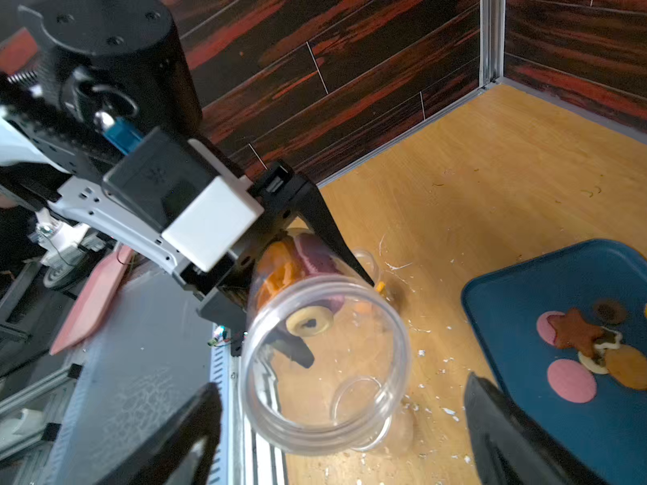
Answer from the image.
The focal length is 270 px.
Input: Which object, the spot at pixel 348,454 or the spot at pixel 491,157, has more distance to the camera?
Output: the spot at pixel 491,157
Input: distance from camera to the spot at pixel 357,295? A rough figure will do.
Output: 0.10 meters
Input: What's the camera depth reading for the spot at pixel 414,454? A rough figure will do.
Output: 0.32 meters
